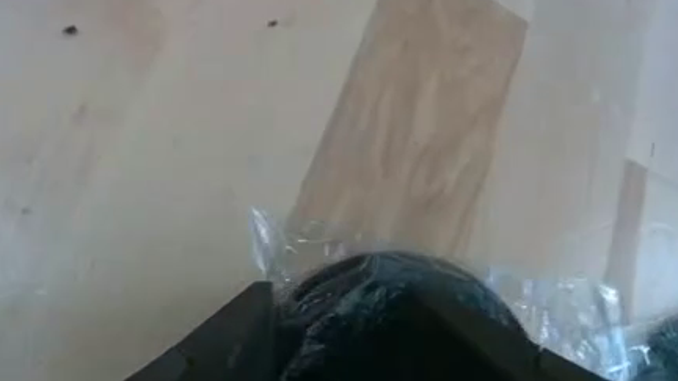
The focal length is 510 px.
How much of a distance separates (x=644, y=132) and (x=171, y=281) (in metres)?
0.150

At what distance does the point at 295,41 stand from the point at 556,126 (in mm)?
80

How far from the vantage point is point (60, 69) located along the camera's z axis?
106mm

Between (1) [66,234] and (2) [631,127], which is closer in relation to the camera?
(1) [66,234]

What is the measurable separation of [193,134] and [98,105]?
21 millimetres

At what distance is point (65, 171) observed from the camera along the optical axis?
10.1 cm

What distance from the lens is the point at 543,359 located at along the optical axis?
2.81 inches

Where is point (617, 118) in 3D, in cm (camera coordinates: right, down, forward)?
(8.6, -2.2, 16.4)

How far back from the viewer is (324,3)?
5.31 inches

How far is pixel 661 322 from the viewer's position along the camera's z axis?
151mm

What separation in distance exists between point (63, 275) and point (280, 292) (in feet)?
0.147

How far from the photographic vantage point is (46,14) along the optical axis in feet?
0.354

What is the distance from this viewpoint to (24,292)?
9.3 centimetres

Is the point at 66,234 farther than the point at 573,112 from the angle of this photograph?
No

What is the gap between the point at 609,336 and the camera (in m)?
0.143

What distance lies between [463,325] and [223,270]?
2.05 inches

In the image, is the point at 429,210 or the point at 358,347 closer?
the point at 358,347

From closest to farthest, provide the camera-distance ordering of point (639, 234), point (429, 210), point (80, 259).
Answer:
point (80, 259)
point (429, 210)
point (639, 234)

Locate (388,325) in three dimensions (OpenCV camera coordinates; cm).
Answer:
(1.1, 3.0, 11.2)

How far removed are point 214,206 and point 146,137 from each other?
0.83 inches

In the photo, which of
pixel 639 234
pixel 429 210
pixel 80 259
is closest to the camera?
pixel 80 259

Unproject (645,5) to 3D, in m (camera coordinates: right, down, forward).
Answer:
(0.103, -0.062, 0.182)

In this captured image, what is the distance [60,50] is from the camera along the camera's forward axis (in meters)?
0.107
